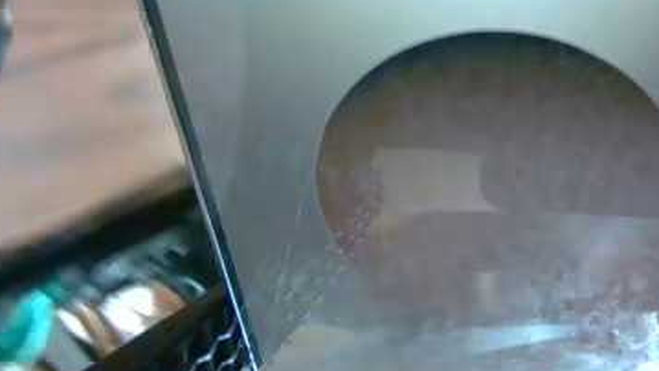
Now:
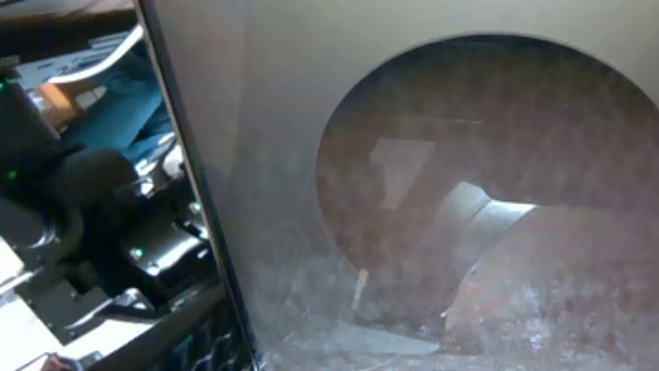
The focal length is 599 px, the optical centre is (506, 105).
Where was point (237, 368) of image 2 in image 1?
on the gripper
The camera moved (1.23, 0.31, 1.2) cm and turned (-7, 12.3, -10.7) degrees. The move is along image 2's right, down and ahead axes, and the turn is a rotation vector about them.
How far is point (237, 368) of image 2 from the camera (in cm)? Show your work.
Match in image 1: it moves with the camera, so can't triangulate
Depth by eye: about 9.4 cm
